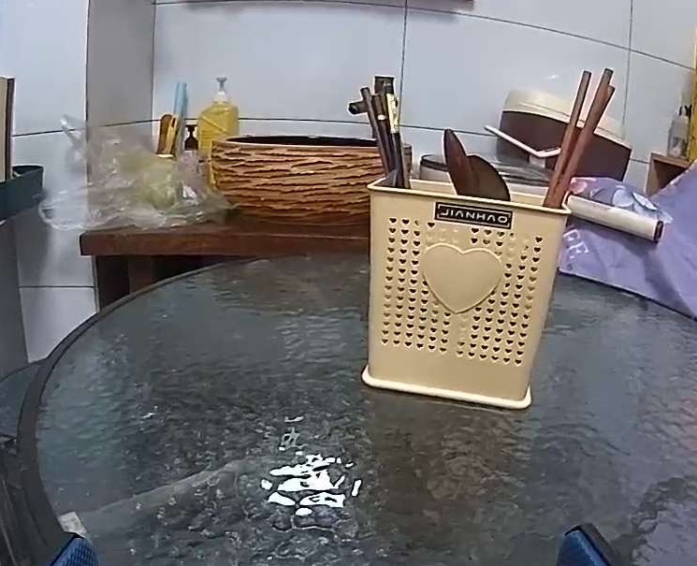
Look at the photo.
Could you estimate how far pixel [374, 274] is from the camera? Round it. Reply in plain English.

The camera is separated from pixel [374, 274] by 42 cm.

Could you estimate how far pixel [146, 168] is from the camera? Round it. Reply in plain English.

The camera is separated from pixel [146, 168] by 100 cm.

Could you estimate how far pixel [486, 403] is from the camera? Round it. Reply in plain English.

The camera is separated from pixel [486, 403] by 43 cm.

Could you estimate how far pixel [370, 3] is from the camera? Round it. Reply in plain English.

The camera is separated from pixel [370, 3] by 126 cm.

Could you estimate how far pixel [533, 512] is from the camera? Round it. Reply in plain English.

The camera is separated from pixel [533, 512] by 30 cm.

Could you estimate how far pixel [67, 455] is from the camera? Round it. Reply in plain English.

The camera is separated from pixel [67, 455] by 33 cm.

